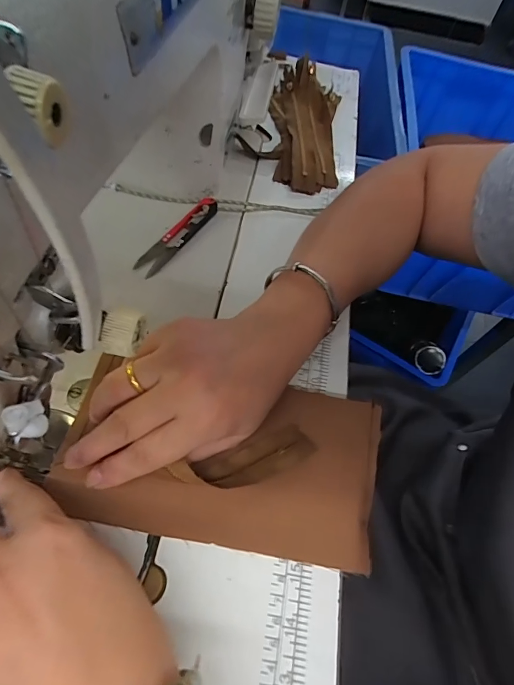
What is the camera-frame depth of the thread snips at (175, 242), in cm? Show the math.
Opposite edges: (137, 269), (212, 197)
Real span across the view ≈ 9.4 cm
Span in the image = sqrt((212 - 137)^2 + (269 - 197)^2) = 104 px
Focal length ≈ 390 px
Distance = focal length * real span / span in the image = 390 * 9.4 / 104 = 35.2 cm
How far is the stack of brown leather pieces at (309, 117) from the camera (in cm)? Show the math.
Opposite edges: (306, 56), (302, 193)
Real span across the view ≈ 16.1 cm
Span in the image = sqrt((306 - 302)^2 + (193 - 56)^2) = 137 px
Distance = focal length * real span / span in the image = 390 * 16.1 / 137 = 45.8 cm
